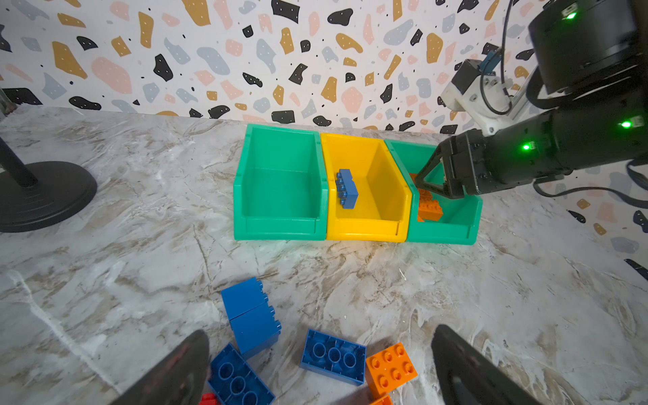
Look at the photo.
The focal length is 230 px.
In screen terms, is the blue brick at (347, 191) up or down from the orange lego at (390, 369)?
up
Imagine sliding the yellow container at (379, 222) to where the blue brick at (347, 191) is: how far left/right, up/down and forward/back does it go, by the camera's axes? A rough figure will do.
left: 4 centimeters, then up: 4 centimeters, then forward: 5 centimeters
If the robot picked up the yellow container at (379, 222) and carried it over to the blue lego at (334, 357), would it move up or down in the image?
down
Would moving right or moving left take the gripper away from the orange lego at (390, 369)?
left
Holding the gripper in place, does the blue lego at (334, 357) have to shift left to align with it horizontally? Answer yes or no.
yes
